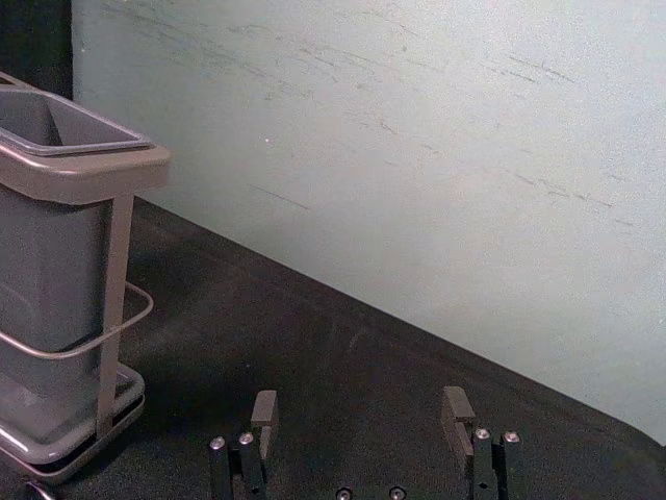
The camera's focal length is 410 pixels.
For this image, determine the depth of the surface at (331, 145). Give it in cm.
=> 69.0 cm.
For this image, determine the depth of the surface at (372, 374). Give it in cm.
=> 34.1 cm.
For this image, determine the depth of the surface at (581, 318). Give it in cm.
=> 66.1 cm.
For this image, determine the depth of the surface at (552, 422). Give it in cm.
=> 36.0 cm.
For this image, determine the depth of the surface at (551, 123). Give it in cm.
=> 57.7 cm.
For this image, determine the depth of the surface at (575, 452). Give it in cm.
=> 34.1 cm.
